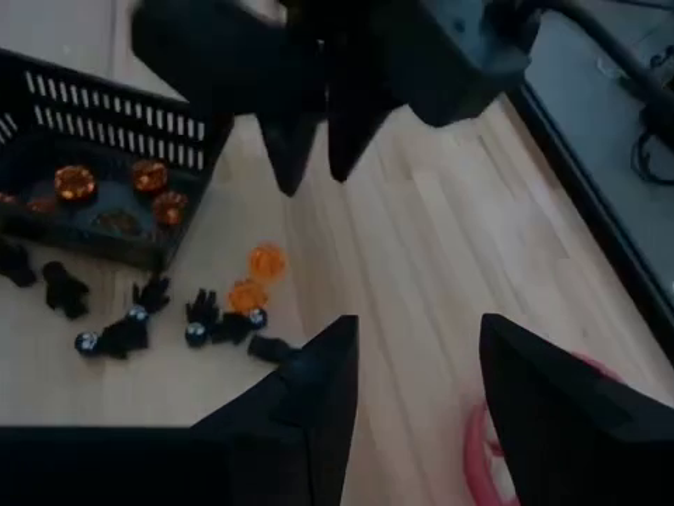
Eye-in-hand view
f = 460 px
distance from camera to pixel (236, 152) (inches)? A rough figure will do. 14 inches
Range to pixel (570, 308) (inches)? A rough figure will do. 13 inches
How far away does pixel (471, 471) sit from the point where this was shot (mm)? 249 millimeters
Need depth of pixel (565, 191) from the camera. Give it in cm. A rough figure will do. 42 centimeters
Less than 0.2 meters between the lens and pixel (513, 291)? no
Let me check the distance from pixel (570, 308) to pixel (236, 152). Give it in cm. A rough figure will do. 29 centimeters
